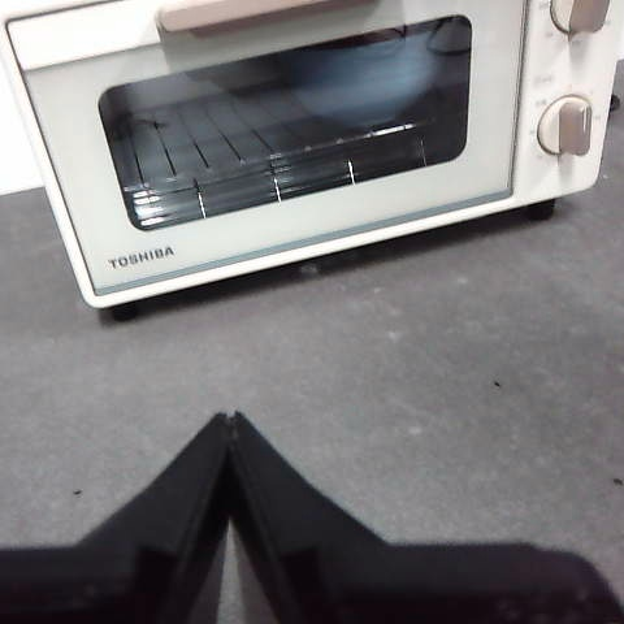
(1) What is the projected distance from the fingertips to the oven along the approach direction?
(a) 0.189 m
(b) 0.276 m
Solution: b
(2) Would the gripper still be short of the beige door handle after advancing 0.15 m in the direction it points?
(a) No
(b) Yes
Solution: b
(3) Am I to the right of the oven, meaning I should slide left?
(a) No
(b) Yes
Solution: a
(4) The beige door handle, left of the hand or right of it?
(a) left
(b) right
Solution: a
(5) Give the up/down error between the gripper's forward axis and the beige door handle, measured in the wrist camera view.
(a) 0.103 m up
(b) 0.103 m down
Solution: a
